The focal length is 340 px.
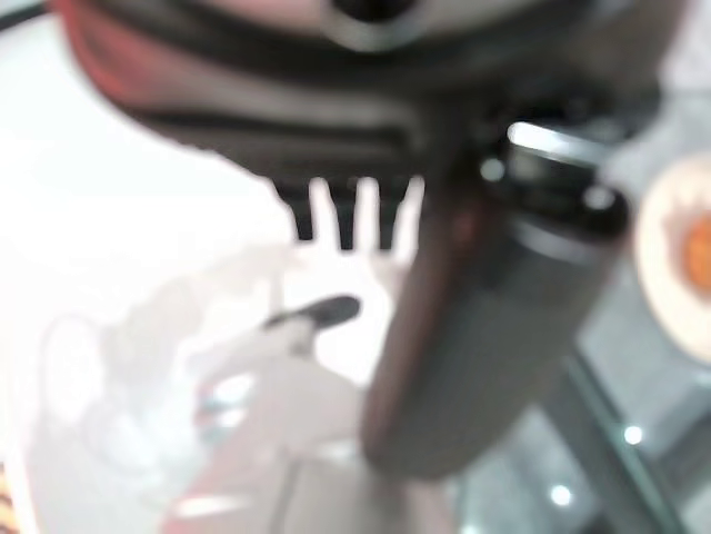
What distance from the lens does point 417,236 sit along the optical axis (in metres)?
0.070

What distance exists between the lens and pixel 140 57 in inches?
1.80

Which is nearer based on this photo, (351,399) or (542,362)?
(542,362)

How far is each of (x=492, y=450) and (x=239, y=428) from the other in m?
0.101

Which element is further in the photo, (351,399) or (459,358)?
(351,399)

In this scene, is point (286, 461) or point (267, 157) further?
point (286, 461)

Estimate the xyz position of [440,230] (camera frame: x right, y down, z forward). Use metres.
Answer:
(0.012, -0.009, 0.061)

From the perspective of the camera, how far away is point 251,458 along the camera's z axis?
0.119 meters

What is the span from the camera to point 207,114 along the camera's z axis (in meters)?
0.053

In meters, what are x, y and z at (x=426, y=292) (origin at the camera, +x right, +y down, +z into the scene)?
(0.010, 0.002, 0.064)

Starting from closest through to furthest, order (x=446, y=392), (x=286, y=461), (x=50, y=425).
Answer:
(x=446, y=392) → (x=286, y=461) → (x=50, y=425)

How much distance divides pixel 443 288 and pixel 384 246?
0.244 ft

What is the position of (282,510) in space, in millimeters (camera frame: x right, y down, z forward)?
(-28, 71, 105)

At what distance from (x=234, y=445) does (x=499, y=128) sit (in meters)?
0.136

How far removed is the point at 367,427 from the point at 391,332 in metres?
0.031

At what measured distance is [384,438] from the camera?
88mm

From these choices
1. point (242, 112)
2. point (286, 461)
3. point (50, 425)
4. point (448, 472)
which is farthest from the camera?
point (50, 425)

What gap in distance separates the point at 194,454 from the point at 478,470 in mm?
202

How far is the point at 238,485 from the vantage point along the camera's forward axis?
11.2 cm

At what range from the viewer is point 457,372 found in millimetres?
68

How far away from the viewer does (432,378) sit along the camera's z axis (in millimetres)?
71

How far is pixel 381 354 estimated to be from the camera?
81 millimetres

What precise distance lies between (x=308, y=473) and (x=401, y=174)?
4.01 inches
